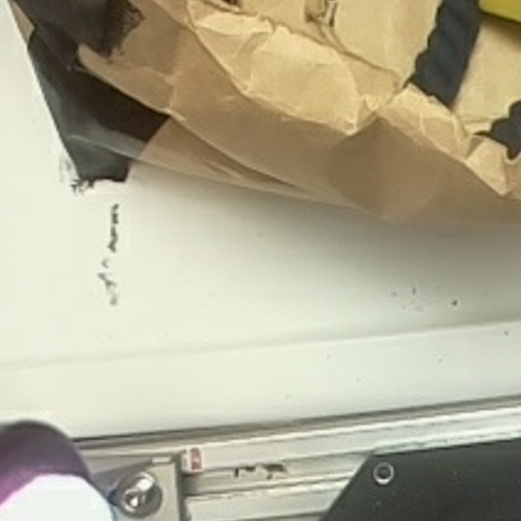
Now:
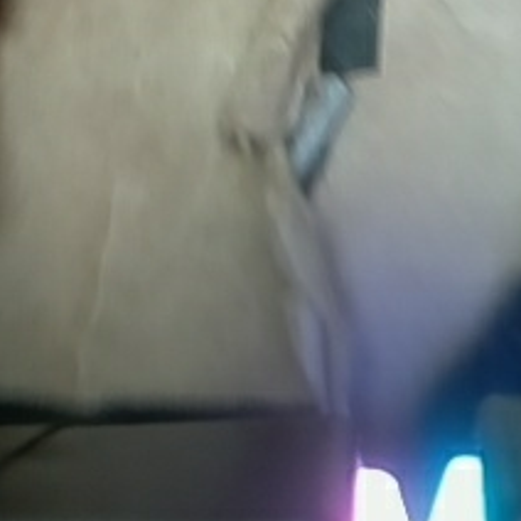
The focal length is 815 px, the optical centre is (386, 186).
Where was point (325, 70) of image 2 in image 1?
out of view
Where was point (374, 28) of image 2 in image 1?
out of view
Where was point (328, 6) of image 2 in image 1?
out of view
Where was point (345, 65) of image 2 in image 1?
out of view
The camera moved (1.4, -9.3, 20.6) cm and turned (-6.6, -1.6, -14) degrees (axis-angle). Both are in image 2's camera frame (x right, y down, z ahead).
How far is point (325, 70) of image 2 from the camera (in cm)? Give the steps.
In image 1: out of view, so can't triangulate
Depth ≈ 8.2 cm
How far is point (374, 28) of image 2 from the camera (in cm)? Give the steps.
In image 1: out of view, so can't triangulate
Depth ≈ 8.2 cm
